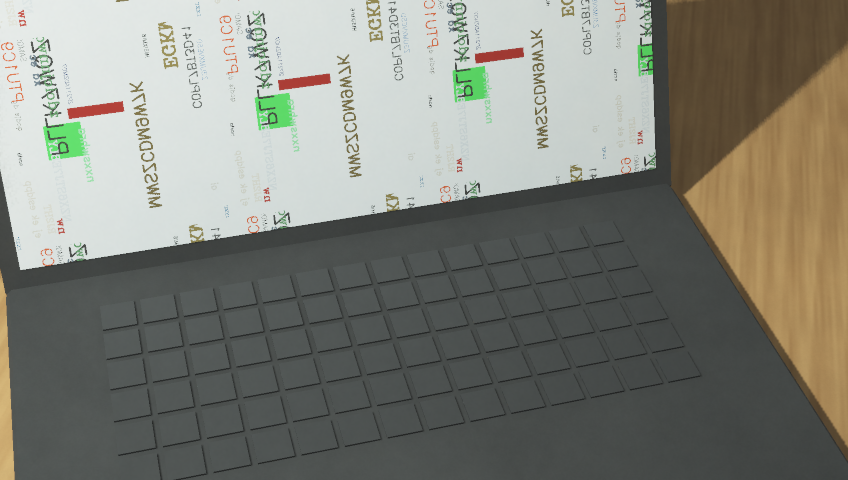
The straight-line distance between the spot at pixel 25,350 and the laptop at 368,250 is 0.172 m.
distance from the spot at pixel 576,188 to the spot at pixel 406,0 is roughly 0.138 m
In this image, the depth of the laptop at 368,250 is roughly 0.649 m.
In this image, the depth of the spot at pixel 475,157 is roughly 0.662 m.
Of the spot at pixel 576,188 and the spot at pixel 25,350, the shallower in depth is the spot at pixel 25,350.
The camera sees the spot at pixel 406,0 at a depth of 0.629 m.
